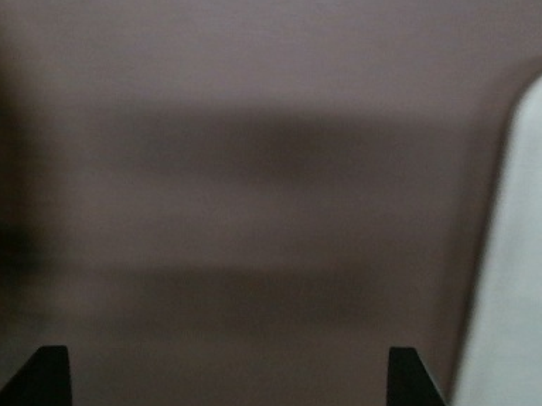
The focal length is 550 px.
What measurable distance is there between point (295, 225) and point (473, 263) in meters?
0.091

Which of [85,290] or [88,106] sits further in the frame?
[85,290]

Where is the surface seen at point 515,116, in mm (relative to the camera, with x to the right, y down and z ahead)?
(113, -40, 250)

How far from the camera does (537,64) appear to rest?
0.245 metres

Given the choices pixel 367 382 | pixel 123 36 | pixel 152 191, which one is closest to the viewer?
pixel 123 36

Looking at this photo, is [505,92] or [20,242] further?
[20,242]

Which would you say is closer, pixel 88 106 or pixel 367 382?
pixel 88 106

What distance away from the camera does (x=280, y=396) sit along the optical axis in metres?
0.296

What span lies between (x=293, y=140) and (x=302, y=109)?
15mm

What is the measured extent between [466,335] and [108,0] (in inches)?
9.34

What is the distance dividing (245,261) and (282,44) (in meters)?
0.106

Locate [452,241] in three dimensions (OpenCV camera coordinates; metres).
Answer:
(0.089, 0.019, 0.270)

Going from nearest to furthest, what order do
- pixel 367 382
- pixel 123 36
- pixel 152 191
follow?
pixel 123 36
pixel 152 191
pixel 367 382

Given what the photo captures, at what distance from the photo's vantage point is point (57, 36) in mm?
242

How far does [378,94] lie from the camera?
250 mm

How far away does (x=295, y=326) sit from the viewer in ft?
0.932

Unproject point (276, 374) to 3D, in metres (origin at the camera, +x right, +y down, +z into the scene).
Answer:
(0.003, 0.090, 0.292)

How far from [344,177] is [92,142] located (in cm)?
11.9

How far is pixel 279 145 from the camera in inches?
10.13

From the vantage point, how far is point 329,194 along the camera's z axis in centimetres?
26.4

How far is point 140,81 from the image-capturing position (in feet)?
0.815

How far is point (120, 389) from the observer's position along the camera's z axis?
0.295 m

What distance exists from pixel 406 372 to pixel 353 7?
167mm
